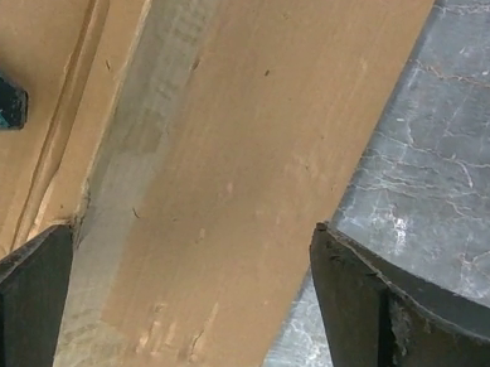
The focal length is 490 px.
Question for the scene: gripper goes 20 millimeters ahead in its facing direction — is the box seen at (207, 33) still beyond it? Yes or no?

yes

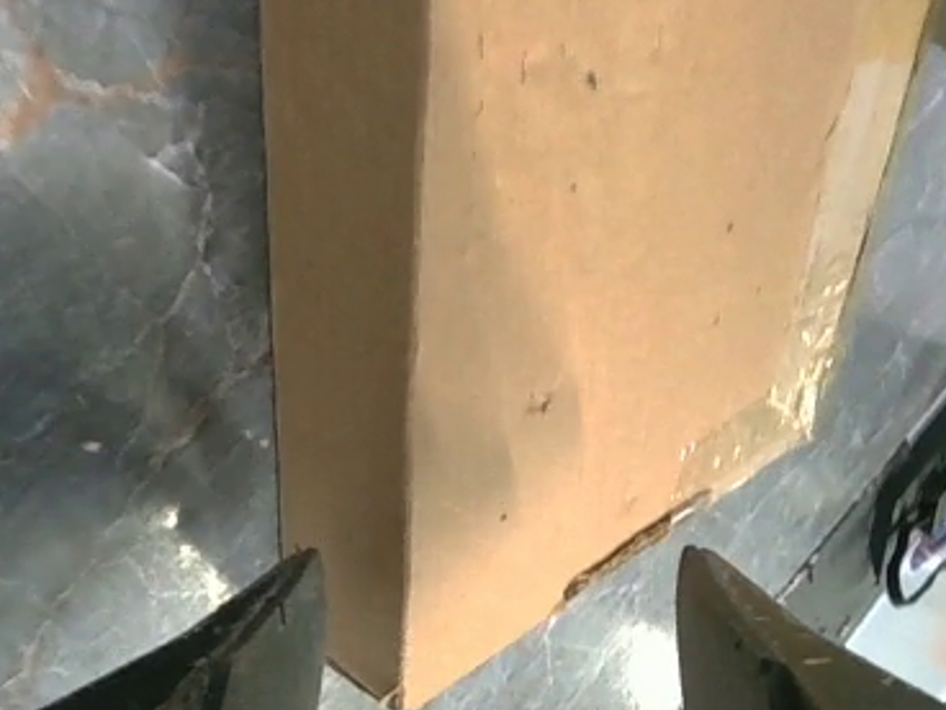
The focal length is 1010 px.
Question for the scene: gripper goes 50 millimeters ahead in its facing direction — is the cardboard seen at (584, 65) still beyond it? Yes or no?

no

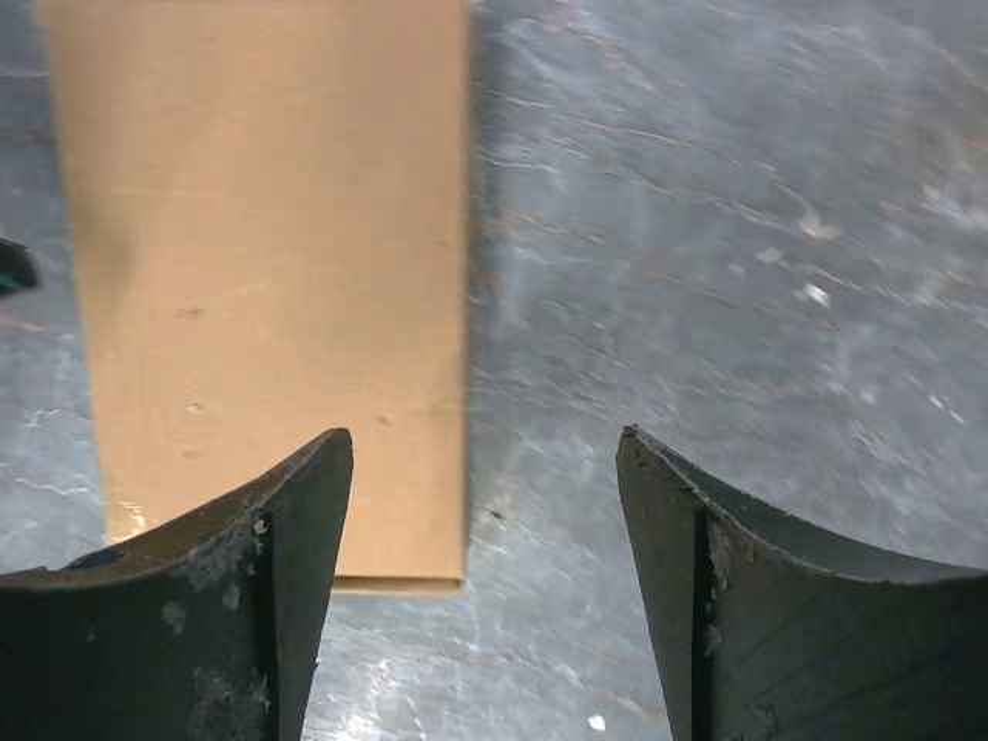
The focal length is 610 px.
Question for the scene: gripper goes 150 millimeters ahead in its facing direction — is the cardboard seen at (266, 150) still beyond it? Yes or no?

no

